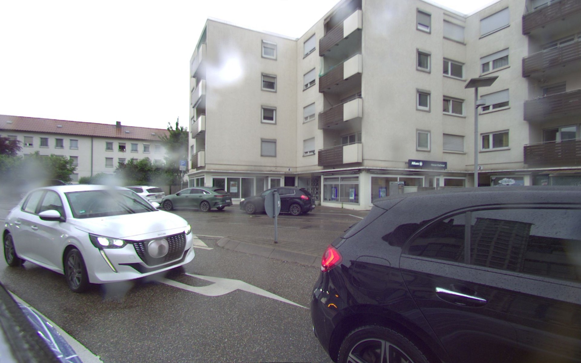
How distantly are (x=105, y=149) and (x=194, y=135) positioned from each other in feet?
108

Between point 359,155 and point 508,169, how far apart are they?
1076cm

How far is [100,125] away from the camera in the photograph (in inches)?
2134

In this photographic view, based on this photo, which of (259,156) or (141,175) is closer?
(259,156)

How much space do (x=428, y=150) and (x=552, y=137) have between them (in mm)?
7728

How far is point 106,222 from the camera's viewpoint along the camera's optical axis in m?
4.26

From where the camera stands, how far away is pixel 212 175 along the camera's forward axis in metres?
23.7

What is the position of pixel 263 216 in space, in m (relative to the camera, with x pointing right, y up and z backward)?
(-1.20, -1.83, -15.76)

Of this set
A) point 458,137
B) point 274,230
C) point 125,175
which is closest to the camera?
point 274,230

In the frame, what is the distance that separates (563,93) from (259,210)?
18.8 m

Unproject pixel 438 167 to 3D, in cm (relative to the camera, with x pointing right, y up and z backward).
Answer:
(1068, 91, -2116)

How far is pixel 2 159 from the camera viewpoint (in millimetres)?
31833

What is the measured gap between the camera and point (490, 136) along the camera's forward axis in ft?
80.8

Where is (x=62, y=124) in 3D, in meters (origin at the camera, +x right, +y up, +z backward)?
(-37.51, 9.11, -50.76)

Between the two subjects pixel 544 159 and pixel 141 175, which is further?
pixel 141 175

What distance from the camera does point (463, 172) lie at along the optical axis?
22386 millimetres

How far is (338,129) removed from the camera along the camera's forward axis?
2306 cm

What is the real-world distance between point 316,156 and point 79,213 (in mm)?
20426

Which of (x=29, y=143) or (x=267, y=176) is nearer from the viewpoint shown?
(x=267, y=176)

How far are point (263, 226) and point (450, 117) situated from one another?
18394 mm

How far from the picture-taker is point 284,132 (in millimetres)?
26520

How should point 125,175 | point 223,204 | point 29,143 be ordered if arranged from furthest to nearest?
1. point 29,143
2. point 125,175
3. point 223,204

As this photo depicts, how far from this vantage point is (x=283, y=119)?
26.5m
